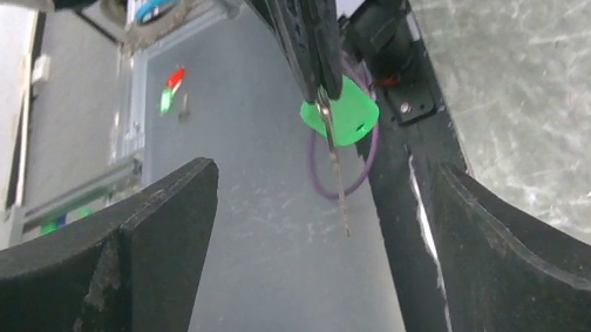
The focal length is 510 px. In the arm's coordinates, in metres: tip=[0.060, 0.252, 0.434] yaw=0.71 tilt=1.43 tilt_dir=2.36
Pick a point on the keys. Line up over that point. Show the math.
Keys: at (339, 115)
Spot straight below the gripper: (552, 330)
Offset right in the image ≈ -0.001 m
Offset up in the image ≈ 0.023 m
Image right, in the arm's axes = (cos(yaw), sin(yaw)) = (cos(0.71), sin(0.71)) = (0.758, 0.652)
Image up, in the arm's axes = (-sin(yaw), cos(yaw)) = (-0.652, 0.758)
Move = offset right × image right + offset up × image up = -0.001 × (0.758, 0.652) + 0.023 × (-0.652, 0.758) = (-0.016, 0.017) m
Target = tip + move = (0.060, 0.252) + (-0.016, 0.017) = (0.044, 0.269) m
Distance to move = √((-0.016)² + 0.017²) = 0.023 m
Already lined up (within 0.02 m)? 0.023 ≥ 0.02, so no
